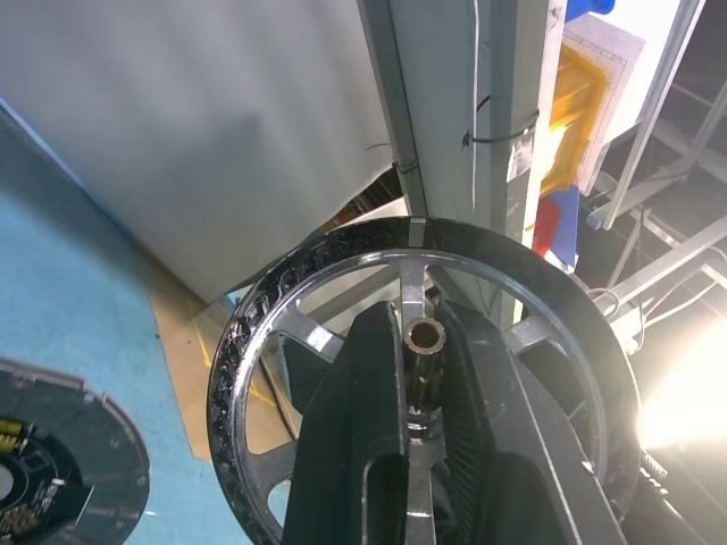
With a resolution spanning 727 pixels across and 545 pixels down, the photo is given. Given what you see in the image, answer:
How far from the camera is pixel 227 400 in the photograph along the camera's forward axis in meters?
0.117

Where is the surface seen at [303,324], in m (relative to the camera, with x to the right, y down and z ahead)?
(-0.015, 0.013, 0.116)

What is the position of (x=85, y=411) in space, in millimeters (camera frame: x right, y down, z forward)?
(-87, 43, 138)

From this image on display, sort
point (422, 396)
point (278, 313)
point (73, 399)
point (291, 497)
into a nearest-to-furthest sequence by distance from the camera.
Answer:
point (291, 497) → point (422, 396) → point (278, 313) → point (73, 399)

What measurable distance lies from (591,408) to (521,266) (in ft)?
0.125

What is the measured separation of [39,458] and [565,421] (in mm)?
161

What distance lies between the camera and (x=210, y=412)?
12.0 cm

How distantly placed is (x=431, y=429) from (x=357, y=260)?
0.047 m

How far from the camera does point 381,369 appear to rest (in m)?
0.073

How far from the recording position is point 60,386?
0.133 m

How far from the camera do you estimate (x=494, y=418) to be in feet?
0.210

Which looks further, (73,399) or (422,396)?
(73,399)

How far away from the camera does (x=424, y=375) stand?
0.284 feet

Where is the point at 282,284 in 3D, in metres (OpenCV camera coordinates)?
(-0.020, 0.002, 0.112)

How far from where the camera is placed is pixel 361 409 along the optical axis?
2.60 inches

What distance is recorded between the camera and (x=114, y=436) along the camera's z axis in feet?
0.468

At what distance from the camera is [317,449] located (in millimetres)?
64

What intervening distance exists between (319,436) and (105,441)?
0.372ft

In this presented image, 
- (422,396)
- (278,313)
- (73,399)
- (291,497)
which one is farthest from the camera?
(73,399)

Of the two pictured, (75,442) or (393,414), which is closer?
(393,414)

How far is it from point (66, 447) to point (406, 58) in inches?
23.28

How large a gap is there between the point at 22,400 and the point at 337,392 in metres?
0.117

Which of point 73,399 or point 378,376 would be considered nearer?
point 378,376
